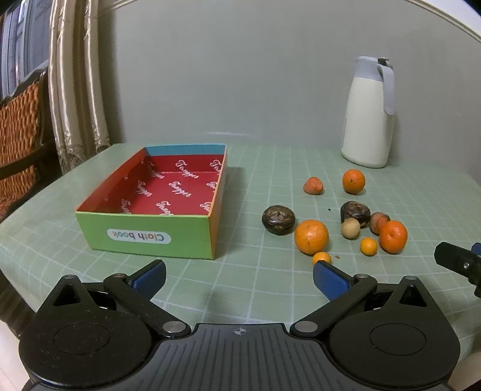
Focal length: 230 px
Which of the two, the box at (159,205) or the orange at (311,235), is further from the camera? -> That's the box.
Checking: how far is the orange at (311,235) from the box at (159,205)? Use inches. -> Roughly 8.9 in in a straight line.
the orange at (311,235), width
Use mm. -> I'd estimate 38 mm.
